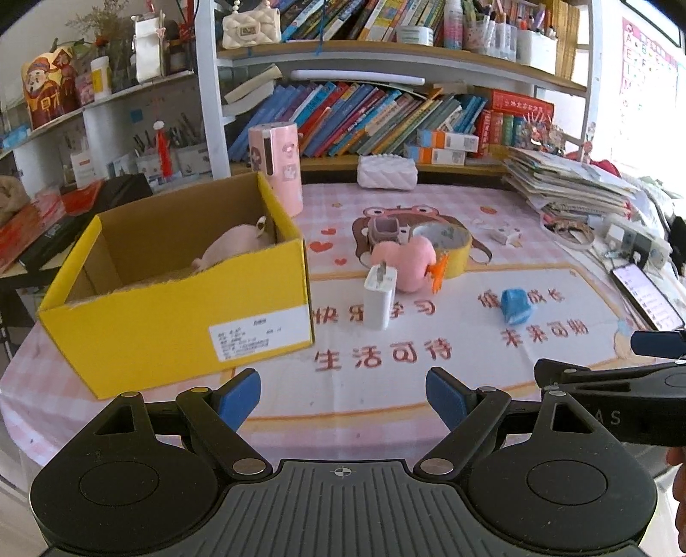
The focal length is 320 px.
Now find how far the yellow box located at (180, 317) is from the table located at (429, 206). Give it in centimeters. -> 50.4 cm or so.
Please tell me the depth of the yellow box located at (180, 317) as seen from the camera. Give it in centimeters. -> 23.1 cm, roughly.
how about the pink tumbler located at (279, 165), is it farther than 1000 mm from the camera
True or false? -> false
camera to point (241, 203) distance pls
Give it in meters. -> Approximately 0.401 m.
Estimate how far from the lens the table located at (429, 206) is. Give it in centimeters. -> Somewhere near 59.1 cm.
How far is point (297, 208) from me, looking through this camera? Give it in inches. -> Close to 21.5 in.
